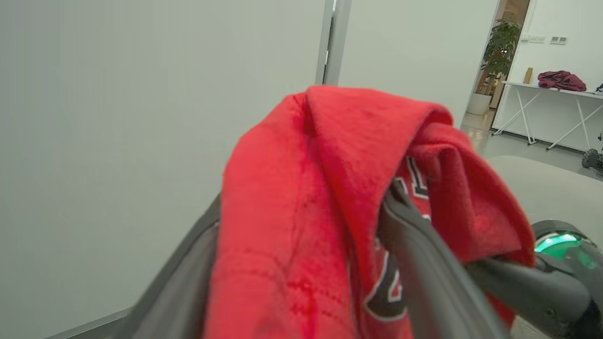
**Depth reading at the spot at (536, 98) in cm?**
Estimated at 328.4 cm.

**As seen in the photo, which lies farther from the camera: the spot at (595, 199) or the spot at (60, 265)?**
The spot at (595, 199), I'd say.

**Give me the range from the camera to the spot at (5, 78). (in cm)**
37.1 cm from the camera.

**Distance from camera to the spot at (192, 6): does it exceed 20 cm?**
yes

